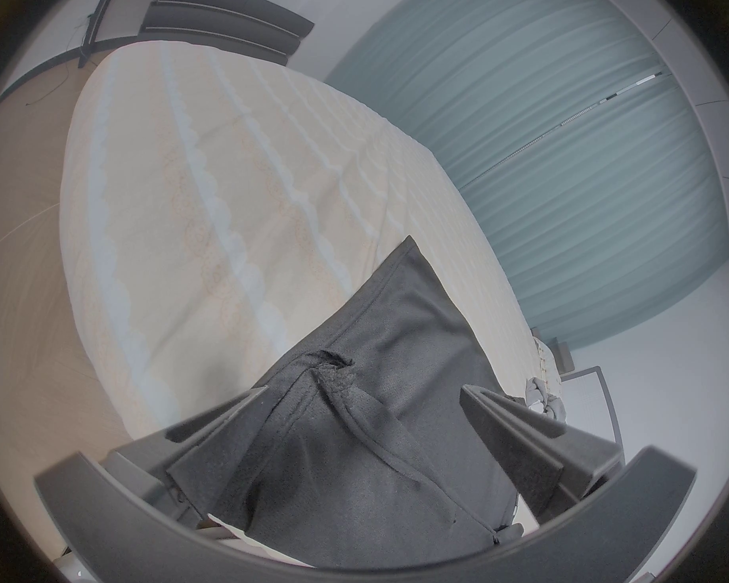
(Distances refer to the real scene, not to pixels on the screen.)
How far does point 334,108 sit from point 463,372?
1.813 feet

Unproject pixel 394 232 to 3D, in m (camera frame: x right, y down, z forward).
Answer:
(0.042, -0.082, 0.277)

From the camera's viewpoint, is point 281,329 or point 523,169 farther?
point 523,169

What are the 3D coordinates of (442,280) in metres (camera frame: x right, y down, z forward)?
(0.131, -0.019, 0.333)

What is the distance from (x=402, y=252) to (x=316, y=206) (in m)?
0.119

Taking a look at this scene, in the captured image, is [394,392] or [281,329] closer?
[281,329]

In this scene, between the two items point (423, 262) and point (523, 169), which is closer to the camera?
point (423, 262)

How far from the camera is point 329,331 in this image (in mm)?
144

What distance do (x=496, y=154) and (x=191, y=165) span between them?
1.683 meters

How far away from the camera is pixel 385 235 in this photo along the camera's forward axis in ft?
0.842

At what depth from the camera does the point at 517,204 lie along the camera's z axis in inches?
46.46

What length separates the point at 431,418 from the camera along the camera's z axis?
6.95 inches

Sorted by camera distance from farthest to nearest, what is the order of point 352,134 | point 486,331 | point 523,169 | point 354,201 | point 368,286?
point 523,169, point 486,331, point 352,134, point 354,201, point 368,286

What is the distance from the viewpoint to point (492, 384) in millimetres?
322

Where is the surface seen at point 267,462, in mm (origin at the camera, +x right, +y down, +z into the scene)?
(-49, 88, 80)

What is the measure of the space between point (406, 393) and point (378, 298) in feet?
0.287

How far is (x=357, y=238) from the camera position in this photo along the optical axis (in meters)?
0.213

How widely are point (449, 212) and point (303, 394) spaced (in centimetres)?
65.0

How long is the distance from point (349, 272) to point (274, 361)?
102 millimetres

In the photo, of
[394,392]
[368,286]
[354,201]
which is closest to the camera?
[394,392]

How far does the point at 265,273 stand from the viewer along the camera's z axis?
5.10 inches

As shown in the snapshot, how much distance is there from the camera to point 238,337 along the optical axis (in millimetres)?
104

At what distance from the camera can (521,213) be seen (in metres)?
1.186
